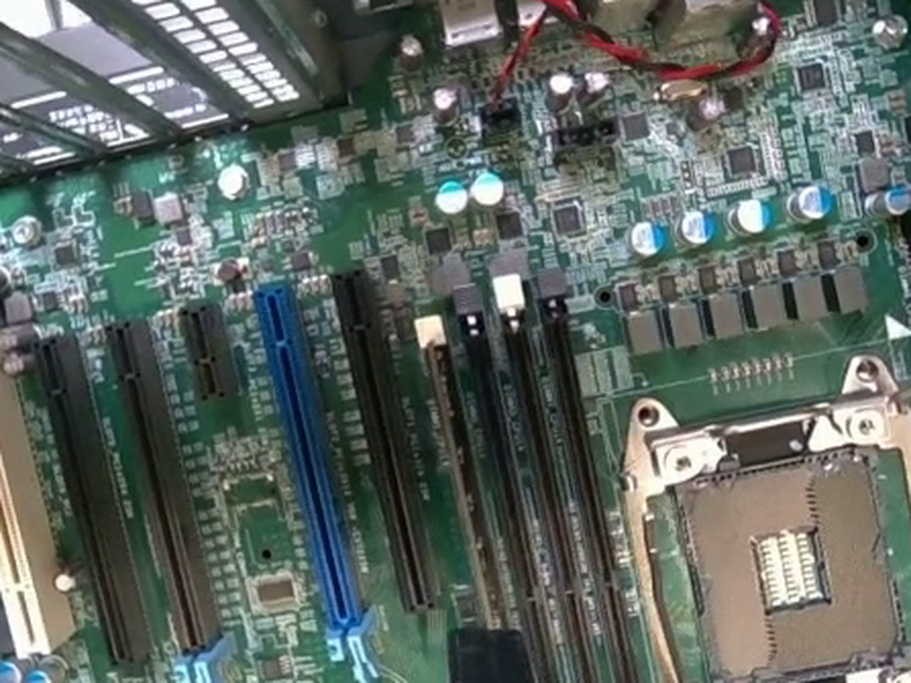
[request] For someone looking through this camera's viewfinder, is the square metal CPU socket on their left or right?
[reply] right
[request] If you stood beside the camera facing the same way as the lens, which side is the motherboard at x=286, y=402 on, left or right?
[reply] left
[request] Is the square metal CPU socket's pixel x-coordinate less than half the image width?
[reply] no
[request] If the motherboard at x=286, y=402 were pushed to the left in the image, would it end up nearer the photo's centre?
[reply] no
